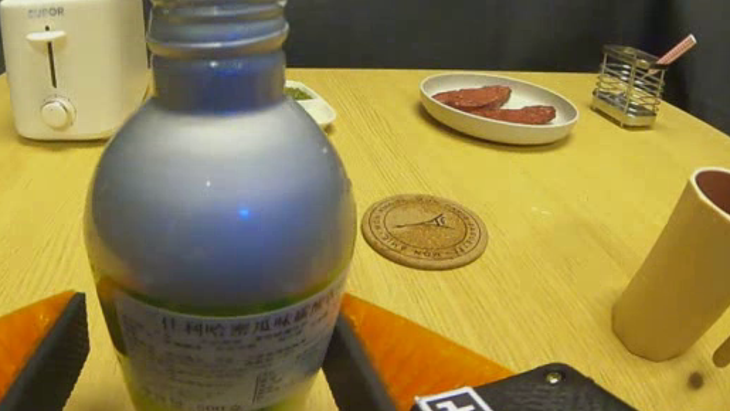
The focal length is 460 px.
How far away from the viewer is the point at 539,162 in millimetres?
431

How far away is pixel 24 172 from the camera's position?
291 millimetres

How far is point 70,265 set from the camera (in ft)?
0.729

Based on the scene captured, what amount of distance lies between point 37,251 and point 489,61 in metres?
0.831

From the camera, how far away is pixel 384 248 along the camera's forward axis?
28.5cm

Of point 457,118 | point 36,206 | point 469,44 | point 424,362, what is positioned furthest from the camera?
point 469,44

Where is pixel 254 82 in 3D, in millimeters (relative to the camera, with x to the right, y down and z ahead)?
(-21, -27, 84)

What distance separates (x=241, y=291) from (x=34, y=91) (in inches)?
13.47

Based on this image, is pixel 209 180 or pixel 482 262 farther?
pixel 482 262

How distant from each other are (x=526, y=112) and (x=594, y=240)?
0.243 m

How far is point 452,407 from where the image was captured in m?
0.092

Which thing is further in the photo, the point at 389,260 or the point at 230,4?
the point at 389,260

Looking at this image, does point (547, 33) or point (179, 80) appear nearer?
point (179, 80)

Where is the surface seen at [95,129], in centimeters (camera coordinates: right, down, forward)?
(-22.9, -7.0, 34.5)

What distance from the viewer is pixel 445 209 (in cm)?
33.6

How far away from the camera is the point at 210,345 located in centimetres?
9.3

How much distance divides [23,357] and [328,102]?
46.7 centimetres

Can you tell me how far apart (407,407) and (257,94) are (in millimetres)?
88

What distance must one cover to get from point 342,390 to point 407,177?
0.273 meters

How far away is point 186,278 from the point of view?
0.082 m

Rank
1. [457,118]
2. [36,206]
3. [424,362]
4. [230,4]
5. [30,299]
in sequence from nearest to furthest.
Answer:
[230,4] → [424,362] → [30,299] → [36,206] → [457,118]

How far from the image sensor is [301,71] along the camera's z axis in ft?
2.056

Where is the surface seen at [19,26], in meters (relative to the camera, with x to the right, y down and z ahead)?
(-0.260, -0.154, 0.258)
